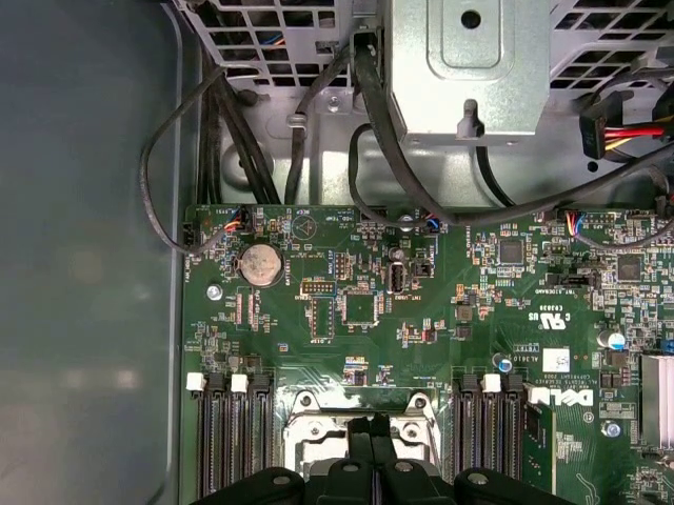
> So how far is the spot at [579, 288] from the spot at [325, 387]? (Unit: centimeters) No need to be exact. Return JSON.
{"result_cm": 13}
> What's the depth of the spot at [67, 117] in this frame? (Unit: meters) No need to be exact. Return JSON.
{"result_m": 0.13}
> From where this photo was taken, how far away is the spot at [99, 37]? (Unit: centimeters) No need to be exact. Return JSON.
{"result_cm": 14}
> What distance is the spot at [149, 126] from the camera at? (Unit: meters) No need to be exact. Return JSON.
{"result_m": 0.18}
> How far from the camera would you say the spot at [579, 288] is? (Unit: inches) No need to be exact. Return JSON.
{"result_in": 8}
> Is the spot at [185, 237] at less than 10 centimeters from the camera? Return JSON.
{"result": false}
